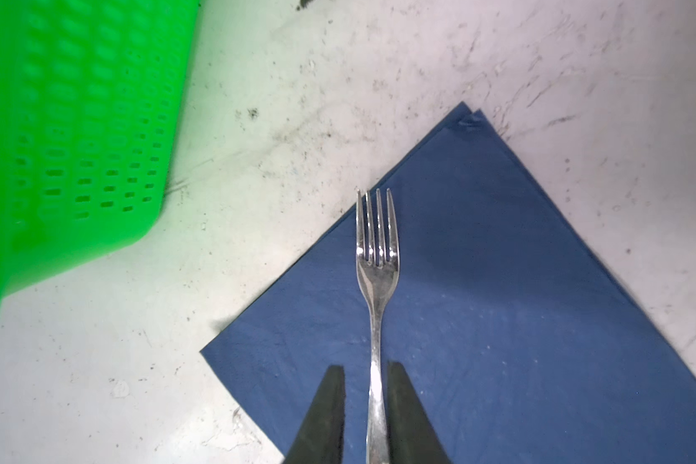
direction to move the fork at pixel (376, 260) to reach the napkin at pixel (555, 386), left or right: right
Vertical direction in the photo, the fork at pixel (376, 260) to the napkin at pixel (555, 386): down.
